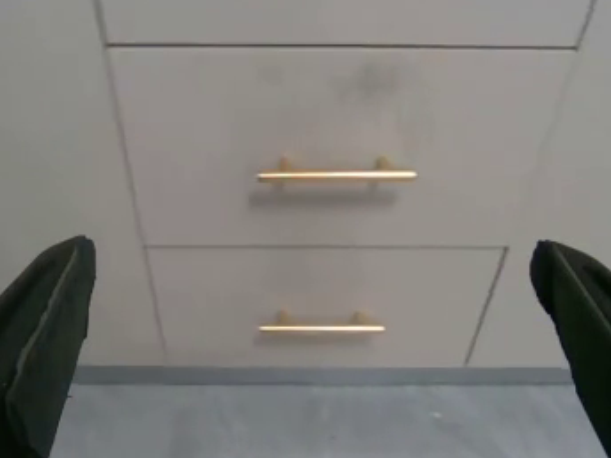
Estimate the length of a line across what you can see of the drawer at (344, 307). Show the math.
True span: about 39.8 cm
Edge pixels: (158, 307), (482, 307)
Apparent span = 482 - 158 = 324 px
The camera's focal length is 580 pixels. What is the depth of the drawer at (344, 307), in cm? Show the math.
Distance from the camera = focal length * true span / apparent span = 580 * 39.8 / 324 = 71.2 cm
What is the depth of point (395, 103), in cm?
52.2
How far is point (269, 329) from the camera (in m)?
0.731
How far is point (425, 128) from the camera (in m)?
0.540
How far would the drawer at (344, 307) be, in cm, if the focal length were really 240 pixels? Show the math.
Distance from the camera = focal length * true span / apparent span = 240 * 39.8 / 324 = 29.5 cm
